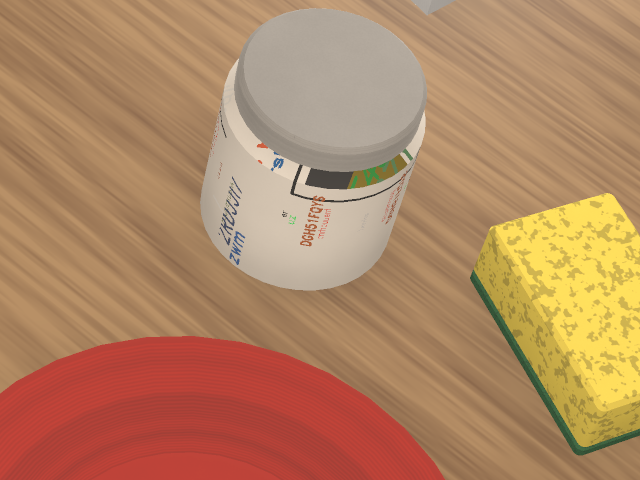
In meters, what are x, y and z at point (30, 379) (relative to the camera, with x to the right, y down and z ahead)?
(-0.115, 0.055, 0.816)

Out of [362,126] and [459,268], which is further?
[459,268]

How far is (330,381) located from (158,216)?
4.54 inches

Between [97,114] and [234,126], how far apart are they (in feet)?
0.372

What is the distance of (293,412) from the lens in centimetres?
83.5

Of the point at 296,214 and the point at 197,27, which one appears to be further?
the point at 197,27

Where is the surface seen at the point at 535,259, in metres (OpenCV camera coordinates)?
(0.091, 0.008, 0.872)

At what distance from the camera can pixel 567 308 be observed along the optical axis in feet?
2.818

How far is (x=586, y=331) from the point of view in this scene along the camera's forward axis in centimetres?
85.4

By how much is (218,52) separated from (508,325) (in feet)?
0.636

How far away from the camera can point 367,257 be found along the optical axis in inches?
34.65

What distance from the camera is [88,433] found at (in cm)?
81.4

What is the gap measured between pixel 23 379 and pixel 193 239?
0.114 m

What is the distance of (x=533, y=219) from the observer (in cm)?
88.5

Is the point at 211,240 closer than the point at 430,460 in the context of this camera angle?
No

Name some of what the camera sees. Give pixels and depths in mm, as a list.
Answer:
- sponge (571,313): 858 mm

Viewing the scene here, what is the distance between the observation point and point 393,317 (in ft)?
2.912

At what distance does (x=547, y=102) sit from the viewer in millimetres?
980
